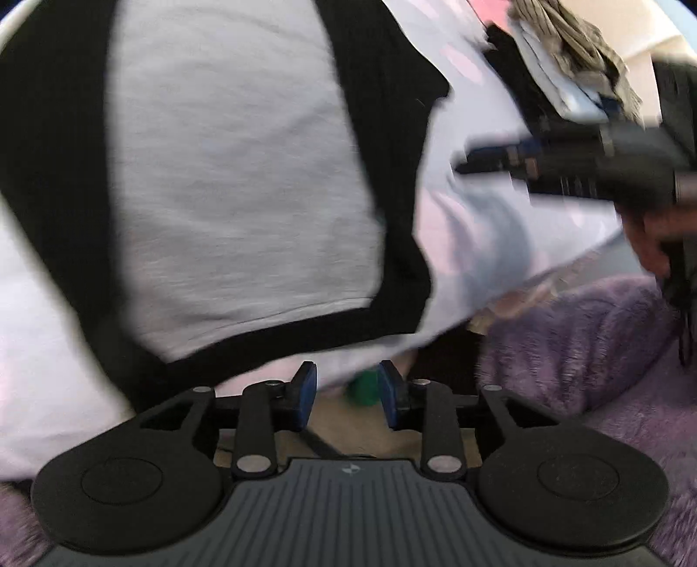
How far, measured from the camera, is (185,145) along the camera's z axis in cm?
15.5

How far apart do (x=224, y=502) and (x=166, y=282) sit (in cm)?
11.9

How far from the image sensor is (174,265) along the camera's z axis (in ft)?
0.469

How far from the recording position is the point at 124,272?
0.423 feet

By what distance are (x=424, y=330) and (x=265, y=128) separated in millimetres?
168

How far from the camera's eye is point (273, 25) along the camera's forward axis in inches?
8.05

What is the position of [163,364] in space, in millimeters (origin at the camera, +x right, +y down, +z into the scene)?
(-87, 34, 132)

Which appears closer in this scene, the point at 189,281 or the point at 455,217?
the point at 189,281

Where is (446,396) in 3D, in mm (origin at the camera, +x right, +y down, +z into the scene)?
(30, 32, 93)

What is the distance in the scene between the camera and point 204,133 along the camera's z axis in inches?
6.35

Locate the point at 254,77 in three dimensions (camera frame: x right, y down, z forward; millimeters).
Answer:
(-66, -149, 185)

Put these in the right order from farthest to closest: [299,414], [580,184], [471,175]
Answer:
[471,175], [580,184], [299,414]

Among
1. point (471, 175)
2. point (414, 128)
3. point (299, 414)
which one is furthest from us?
point (414, 128)

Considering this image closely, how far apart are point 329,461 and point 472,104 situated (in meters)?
0.399

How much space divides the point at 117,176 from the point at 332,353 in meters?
0.155

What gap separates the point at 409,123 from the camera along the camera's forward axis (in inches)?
9.70

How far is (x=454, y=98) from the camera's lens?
30.7 centimetres

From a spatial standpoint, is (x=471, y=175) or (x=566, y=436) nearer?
(x=566, y=436)

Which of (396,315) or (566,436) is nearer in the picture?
(566,436)

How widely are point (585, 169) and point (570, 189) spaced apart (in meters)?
0.016

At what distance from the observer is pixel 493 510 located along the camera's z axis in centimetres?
4.5

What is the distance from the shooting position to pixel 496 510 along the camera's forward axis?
44mm

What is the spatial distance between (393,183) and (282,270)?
0.108m
